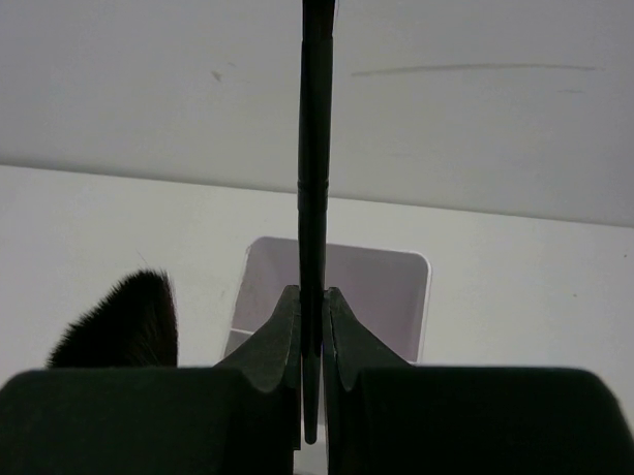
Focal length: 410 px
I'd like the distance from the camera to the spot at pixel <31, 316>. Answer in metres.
0.377
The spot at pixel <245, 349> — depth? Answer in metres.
0.091
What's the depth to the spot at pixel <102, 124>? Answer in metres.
0.476
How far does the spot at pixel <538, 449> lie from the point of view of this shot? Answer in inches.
1.2
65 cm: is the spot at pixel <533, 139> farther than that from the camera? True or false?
false
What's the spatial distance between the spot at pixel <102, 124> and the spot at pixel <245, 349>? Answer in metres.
0.477
